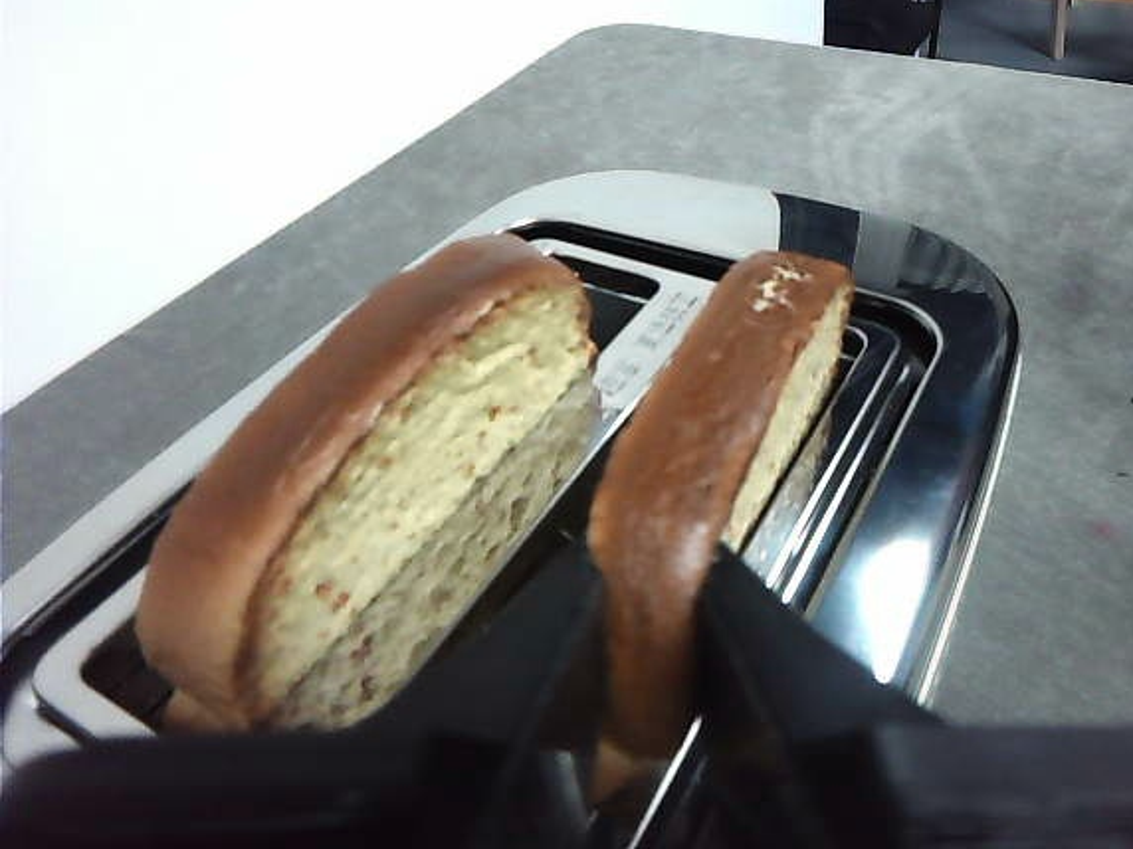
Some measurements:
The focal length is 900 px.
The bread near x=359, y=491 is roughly 2.0 inches across.
